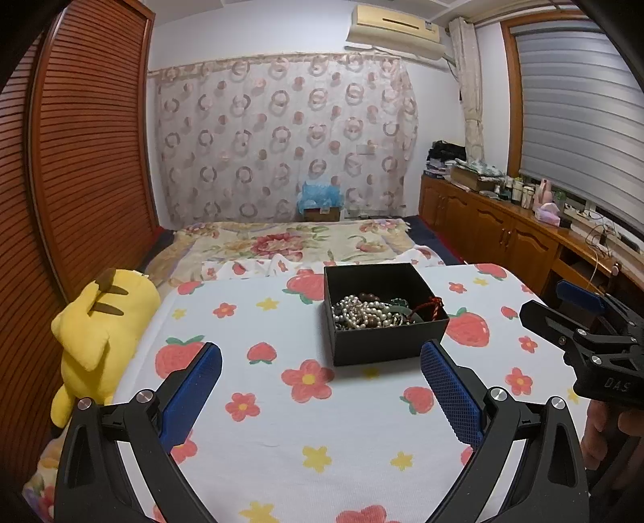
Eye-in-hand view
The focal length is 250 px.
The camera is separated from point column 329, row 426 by 0.20 m.
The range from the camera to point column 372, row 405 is 0.22 m.
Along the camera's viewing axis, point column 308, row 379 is 0.25 m out.
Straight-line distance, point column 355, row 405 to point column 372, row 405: 0.02 m.
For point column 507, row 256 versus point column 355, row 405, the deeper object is point column 507, row 256.
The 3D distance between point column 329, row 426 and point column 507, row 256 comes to 1.55 m.
